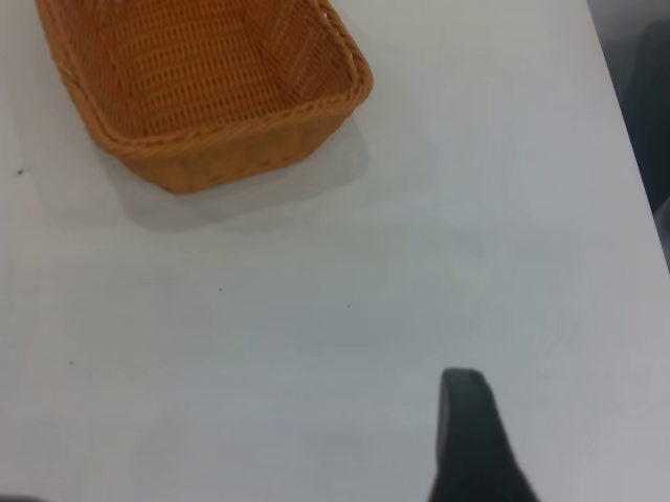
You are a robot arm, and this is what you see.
Compare the depth of the spot at pixel (418, 296) and the yellow basket at pixel (199, 89); which is closer to the camera?
Answer:
I'd say the spot at pixel (418, 296).
which is deeper the spot at pixel (174, 420) or the spot at pixel (562, 265)
Answer:
Farther: the spot at pixel (562, 265)
If I'm looking through this camera, how far away is the spot at pixel (336, 223)? Give it in millimeters.
Answer:
Its depth is about 502 millimeters.
Give me the depth of the spot at pixel (620, 379). Give it in millimeters.
Answer:
I'd estimate 454 millimeters.
What's the depth of the spot at pixel (514, 181) in this frame? Give it in millimeters.
Answer:
Depth: 536 millimeters.
please estimate depth for the spot at pixel (155, 473)
Give it in millimeters.
Answer:
Estimated at 398 millimeters.
How far from the yellow basket at pixel (199, 89) is the spot at pixel (562, 265)? Give it in millimeters.
Answer:
Somewhere around 336 millimeters.
